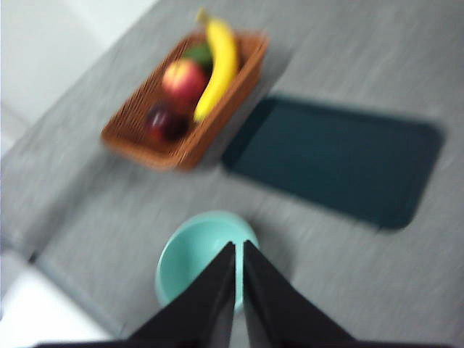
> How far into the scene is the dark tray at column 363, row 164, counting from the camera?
410 millimeters
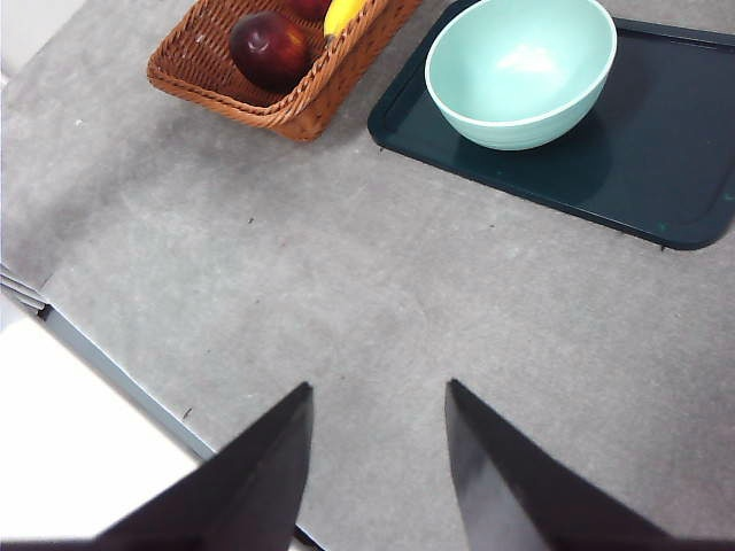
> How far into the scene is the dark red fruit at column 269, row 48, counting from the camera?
424 millimeters
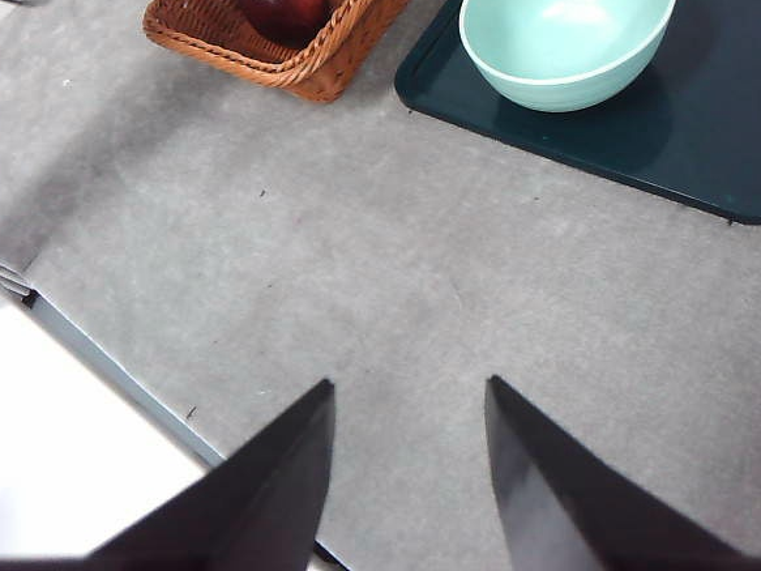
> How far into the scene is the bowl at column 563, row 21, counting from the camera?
389 millimeters
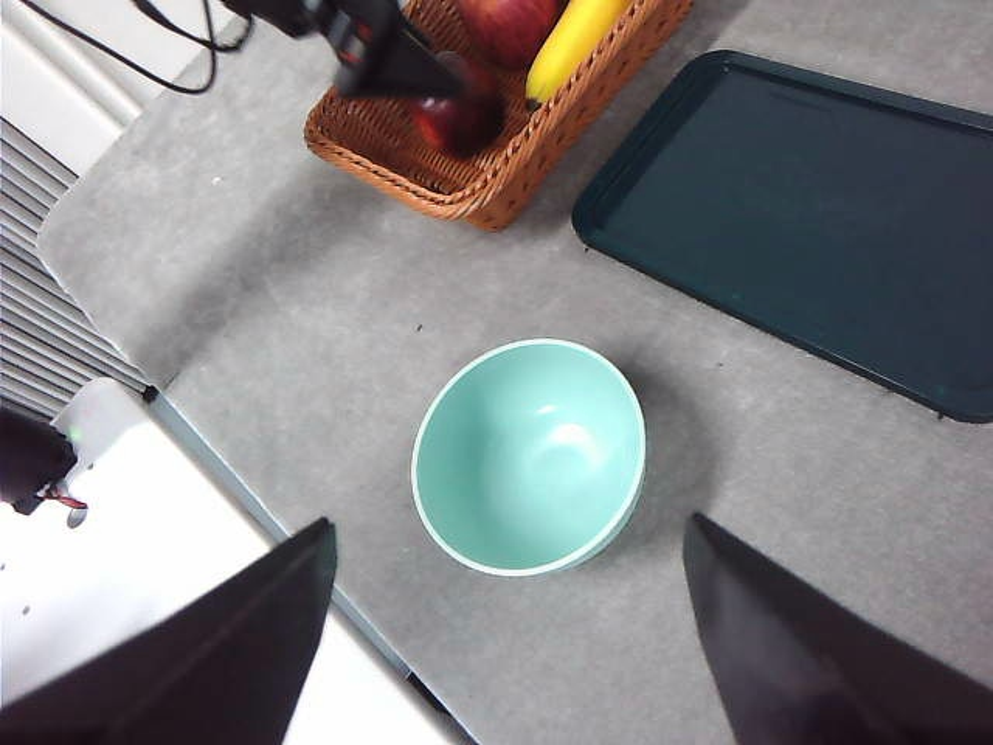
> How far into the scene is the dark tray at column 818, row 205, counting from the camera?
391 millimeters
